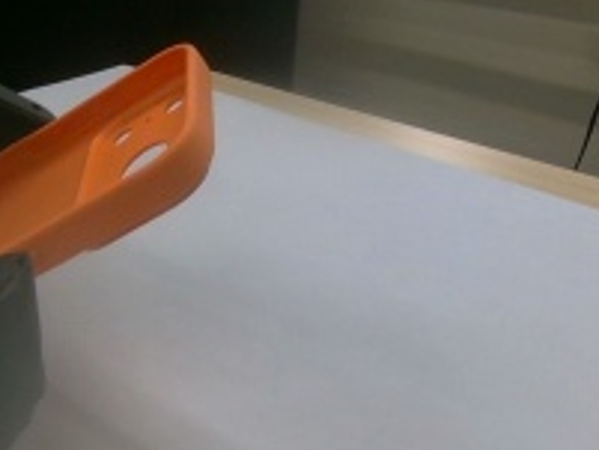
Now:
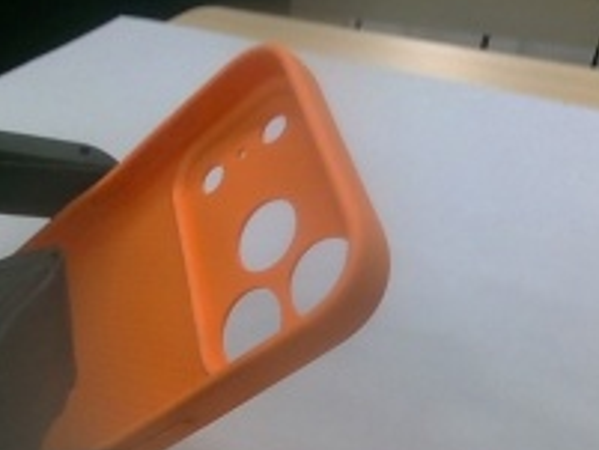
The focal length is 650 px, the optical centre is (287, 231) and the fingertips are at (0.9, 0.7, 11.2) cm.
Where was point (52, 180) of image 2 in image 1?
[2, 117]
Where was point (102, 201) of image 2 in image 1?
[37, 149]
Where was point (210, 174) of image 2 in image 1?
[122, 134]
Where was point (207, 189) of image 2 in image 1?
[117, 143]
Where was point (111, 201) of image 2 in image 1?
[45, 151]
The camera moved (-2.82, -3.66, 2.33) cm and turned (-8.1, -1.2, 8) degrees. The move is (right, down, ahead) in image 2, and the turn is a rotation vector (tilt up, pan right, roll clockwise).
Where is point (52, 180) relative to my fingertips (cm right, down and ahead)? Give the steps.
In image 1: (2, 117)
Lens distortion: small
Without the rotation = (2, 117) rotated by (8.1, 1.2, -8) degrees = (-10, 63)
Parallax in y = 63 − 180 = -117 px
Pixels from centre = 63 − 231 = -168 px
Depth = (focal length × move down − pixels from centre × move ahead) ÷ parallax = (650 × (-3.66) − (-168) × 2.33) ÷ (-117) = (-2379 − (-391.44)) ÷ (-117) = -1987.56 ÷ (-117) = 17.0 cm
Right of the camera = (x − centre x) × depth ÷ focal length = (52 − 287) × 17.0 ÷ 650 = -6.1 cm
Down from the camera = (y − centre y) × depth ÷ focal length = (180 − 231) × 17.0 ÷ 650 = -1.3 cm
From the fingertips = (right, down, depth) − fingertips = (-6.1, -1.3, 17.0) − (0.9, 0.7, 11.2) = (-7.0, -2.0, 5.8) cm
Between the fingers? no
